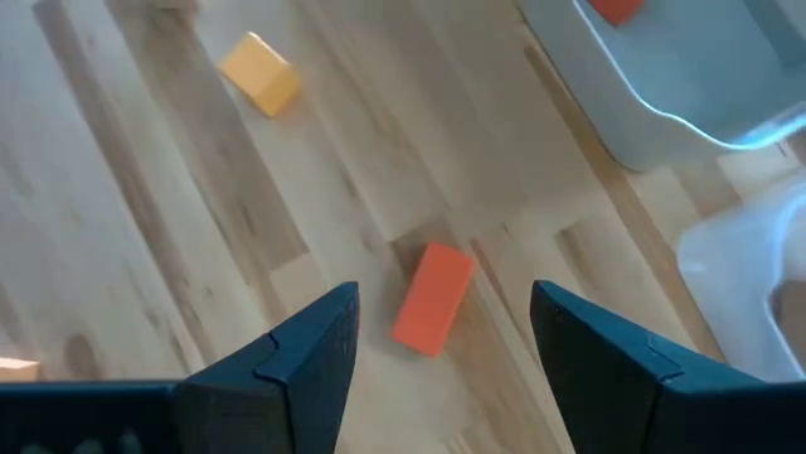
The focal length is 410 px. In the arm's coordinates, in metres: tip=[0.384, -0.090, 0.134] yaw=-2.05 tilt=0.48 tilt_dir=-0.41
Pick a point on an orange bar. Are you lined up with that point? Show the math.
Orange bar: pixel (432, 299)
Spot straight below the gripper: (438, 288)
Gap right in the image ≈ -0.003 m
Gap up in the image ≈ -0.006 m
Image right, in the arm's axes = (cos(yaw), sin(yaw)) = (cos(-2.05), sin(-2.05)) = (-0.461, -0.887)
Image up, in the arm's axes = (-sin(yaw), cos(yaw)) = (0.887, -0.461)
Move = gap right · image right + gap up · image up = -0.003 · (-0.461, -0.887) + (-0.006) · (0.887, -0.461) = (-0.004, 0.005) m
Goal = tip + move = (0.384, -0.090) + (-0.004, 0.005) = (0.380, -0.085) m
Length of the move = √((-0.004)² + 0.005²) = 0.006 m
Lined up (within 0.02 m)? 0.006 < 0.02, so yes
